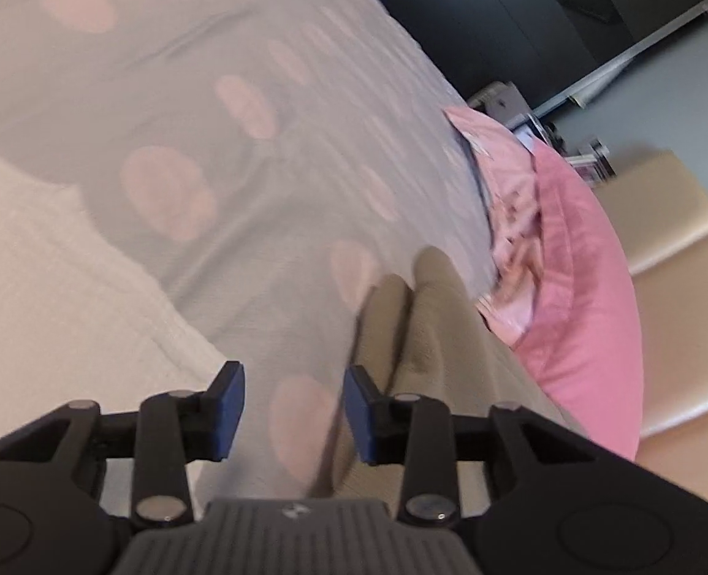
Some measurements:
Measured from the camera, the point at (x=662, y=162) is 1175 millimetres away.
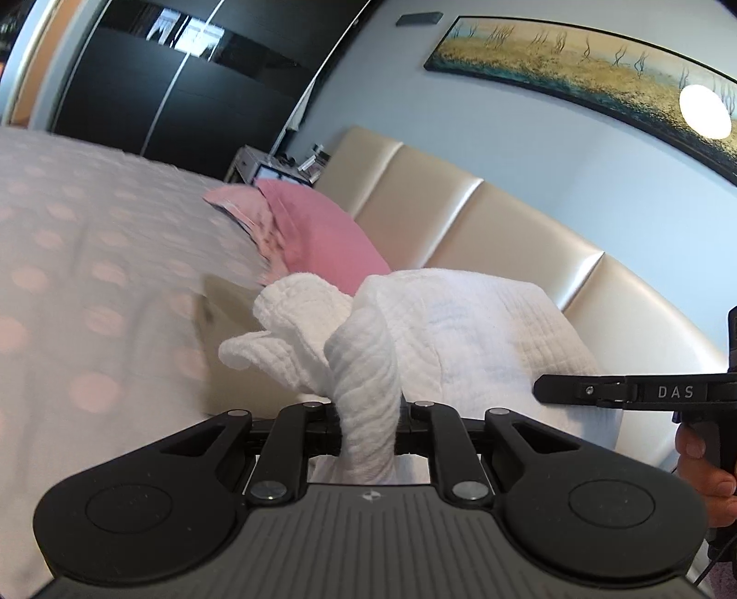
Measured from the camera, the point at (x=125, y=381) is 360 millimetres away.
